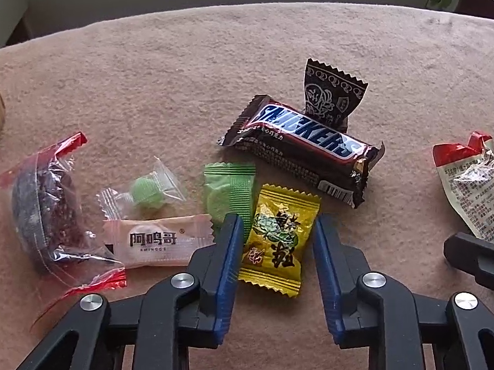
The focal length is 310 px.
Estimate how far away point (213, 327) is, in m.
0.066
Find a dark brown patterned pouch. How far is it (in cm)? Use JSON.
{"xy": [331, 98], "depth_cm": 13.9}
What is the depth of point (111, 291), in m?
0.103
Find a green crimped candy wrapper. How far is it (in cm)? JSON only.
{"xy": [229, 193], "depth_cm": 13.6}
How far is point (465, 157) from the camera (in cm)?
16.2
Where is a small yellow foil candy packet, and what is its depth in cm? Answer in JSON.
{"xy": [277, 244], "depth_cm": 11.8}
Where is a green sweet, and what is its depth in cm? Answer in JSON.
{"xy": [147, 193], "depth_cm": 12.2}
